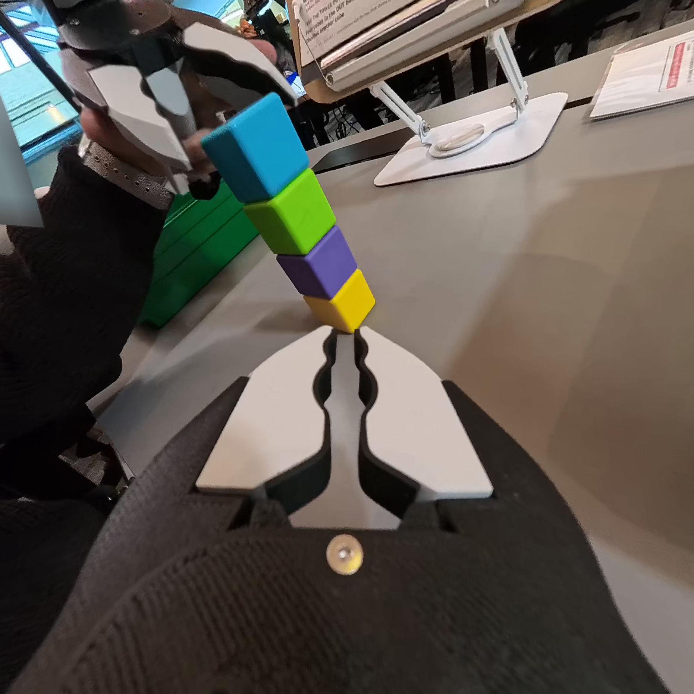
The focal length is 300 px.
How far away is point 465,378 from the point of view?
0.646ft

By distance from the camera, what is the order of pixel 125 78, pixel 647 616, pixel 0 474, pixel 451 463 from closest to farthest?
pixel 451 463 → pixel 647 616 → pixel 125 78 → pixel 0 474

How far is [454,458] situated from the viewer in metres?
0.072

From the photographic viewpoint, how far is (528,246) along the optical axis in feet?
0.812

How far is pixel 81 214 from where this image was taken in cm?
26.3

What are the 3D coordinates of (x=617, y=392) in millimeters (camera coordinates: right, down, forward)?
(140, 24, 155)

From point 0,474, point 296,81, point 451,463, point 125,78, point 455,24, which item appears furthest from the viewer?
point 296,81

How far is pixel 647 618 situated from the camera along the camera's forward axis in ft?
0.351

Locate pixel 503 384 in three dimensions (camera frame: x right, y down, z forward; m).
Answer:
(0.096, 0.023, 0.183)

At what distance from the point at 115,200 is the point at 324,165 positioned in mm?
493

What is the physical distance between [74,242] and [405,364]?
32.1 centimetres

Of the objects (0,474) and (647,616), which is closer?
(647,616)

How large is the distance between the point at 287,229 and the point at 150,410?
0.266 m

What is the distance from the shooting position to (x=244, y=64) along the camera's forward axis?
196 mm

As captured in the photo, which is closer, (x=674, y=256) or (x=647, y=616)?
(x=647, y=616)

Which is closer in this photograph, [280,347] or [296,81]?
[280,347]

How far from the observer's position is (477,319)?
22.3 cm

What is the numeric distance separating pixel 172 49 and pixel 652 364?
0.359 meters

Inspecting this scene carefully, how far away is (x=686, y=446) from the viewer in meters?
0.131

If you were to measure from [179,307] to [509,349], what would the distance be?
0.467m

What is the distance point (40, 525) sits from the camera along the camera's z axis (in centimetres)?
21.9

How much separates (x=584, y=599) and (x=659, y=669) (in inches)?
4.17

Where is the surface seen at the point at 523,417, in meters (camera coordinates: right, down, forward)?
(0.098, 0.040, 0.167)
